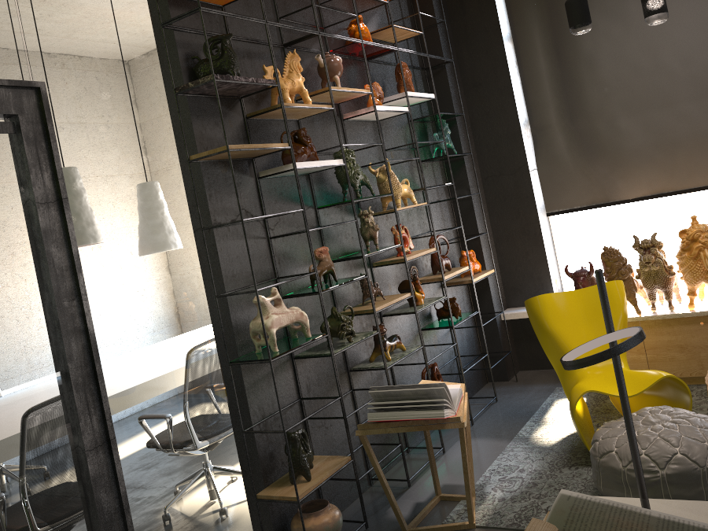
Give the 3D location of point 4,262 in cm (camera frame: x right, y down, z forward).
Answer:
(-132, -1, 265)

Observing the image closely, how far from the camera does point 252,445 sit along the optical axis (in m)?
3.57

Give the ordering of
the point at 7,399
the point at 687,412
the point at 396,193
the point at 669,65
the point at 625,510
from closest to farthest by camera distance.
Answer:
the point at 625,510 → the point at 7,399 → the point at 687,412 → the point at 396,193 → the point at 669,65

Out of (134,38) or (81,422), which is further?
(134,38)

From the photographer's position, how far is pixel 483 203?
238 inches

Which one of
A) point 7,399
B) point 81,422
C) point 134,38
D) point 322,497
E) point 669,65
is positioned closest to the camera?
point 7,399

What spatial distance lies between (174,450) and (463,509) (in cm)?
156

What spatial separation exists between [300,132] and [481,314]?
9.00ft

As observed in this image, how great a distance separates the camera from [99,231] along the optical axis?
2990 mm

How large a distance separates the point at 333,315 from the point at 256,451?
0.81 m

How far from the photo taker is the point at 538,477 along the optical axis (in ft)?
13.0

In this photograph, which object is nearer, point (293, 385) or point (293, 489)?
point (293, 489)

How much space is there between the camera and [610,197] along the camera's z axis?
554 centimetres

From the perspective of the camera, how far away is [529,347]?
20.1 ft

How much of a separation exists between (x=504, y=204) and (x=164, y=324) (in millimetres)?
3616

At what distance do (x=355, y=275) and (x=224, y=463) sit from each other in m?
1.52

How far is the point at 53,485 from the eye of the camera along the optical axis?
273cm

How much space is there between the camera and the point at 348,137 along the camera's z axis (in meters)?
4.66

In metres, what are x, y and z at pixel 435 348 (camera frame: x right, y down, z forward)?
(0.62, 0.62, 5.31)

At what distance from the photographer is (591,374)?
4.34 m

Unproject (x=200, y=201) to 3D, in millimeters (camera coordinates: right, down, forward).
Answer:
(-773, -321, 3491)

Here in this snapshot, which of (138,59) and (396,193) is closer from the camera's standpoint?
(138,59)

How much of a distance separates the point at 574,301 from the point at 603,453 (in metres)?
1.37
